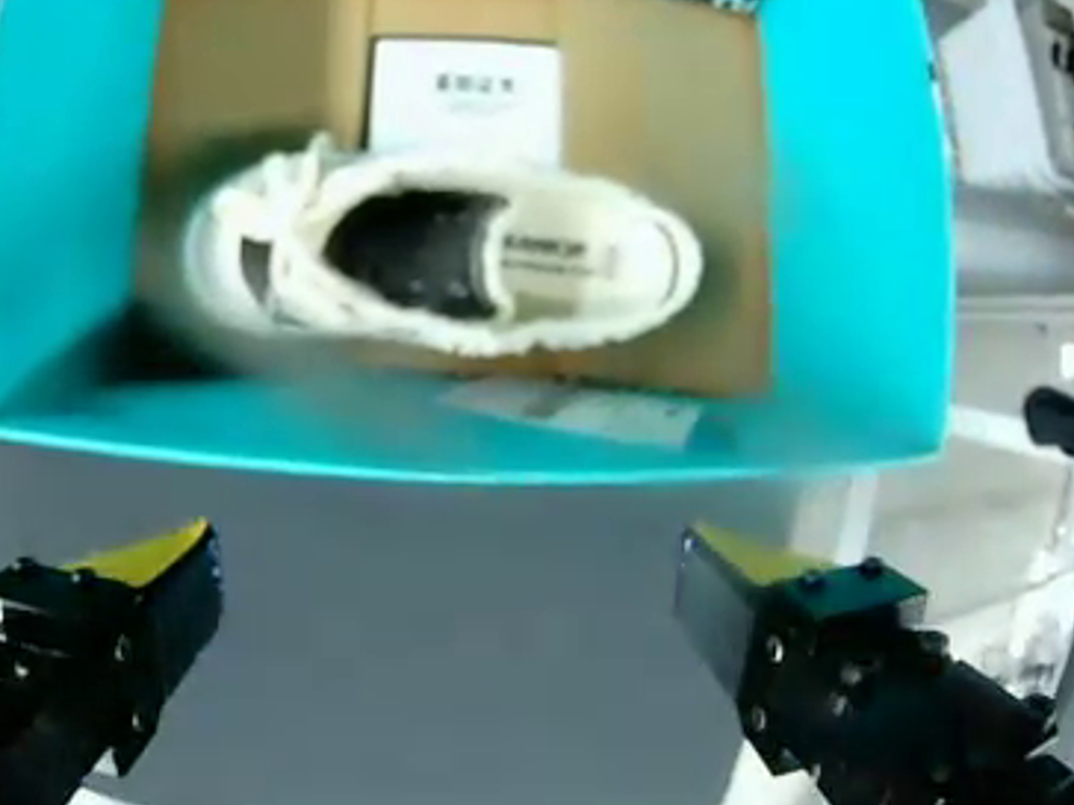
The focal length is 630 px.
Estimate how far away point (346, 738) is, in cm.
35.3
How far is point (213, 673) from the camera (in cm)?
35.1
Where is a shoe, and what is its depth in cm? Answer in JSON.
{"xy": [432, 252], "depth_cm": 27.8}
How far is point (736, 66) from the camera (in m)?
0.342
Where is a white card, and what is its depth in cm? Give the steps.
Position in the image: (476, 98)
Opposite edges: (372, 91), (558, 106)
Apparent size = √((558 - 372)² + (106 - 91)²) = 187 px
True size ≈ 10.8 cm
Depth = focal length · true size / apparent size = 630 · 10.8 / 187 = 36.4 cm
